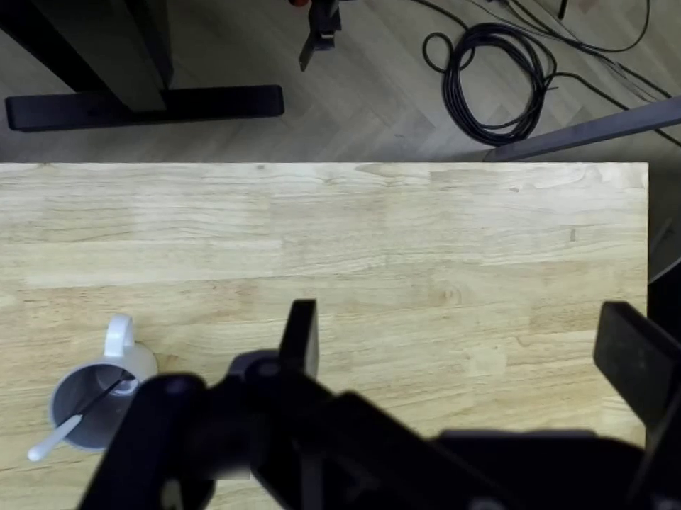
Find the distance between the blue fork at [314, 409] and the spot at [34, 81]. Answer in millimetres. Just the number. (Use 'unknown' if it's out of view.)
unknown

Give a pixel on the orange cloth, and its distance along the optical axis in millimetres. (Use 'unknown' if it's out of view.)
unknown

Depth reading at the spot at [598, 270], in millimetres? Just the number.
734

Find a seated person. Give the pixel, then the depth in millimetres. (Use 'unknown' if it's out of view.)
unknown

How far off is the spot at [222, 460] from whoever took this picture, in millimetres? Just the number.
114

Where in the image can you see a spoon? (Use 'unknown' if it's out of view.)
[64, 430]

